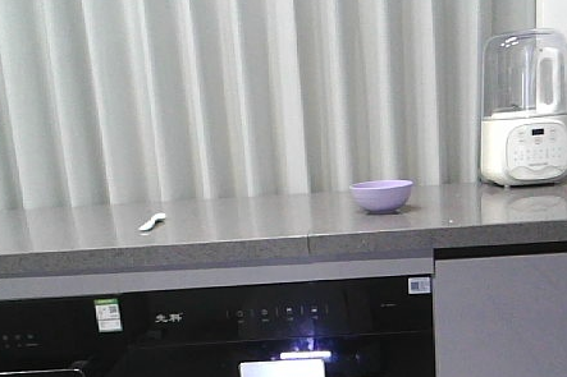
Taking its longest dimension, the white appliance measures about 0.35 metres.
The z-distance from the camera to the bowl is 1.37 metres.
